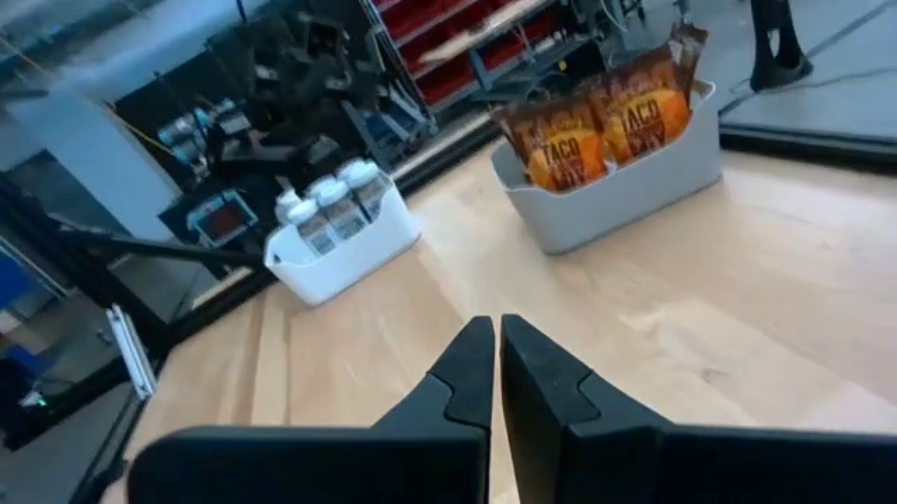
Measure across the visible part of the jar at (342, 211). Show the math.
True size ≈ 7.5 cm
Edges: (327, 184), (355, 234)
Size in pixels = sqrt((355 - 327)^2 + (234 - 184)^2) = 57 px
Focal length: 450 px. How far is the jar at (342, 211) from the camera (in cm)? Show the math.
Depth = focal length * true size / size in pixels = 450 * 7.5 / 57 = 59.2 cm
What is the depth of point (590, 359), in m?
0.313
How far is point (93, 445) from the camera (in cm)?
58.9
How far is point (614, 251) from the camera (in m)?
0.394
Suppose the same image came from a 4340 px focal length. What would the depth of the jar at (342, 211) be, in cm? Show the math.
Depth = focal length * true size / size in pixels = 4340 * 7.5 / 57 = 571.1 cm
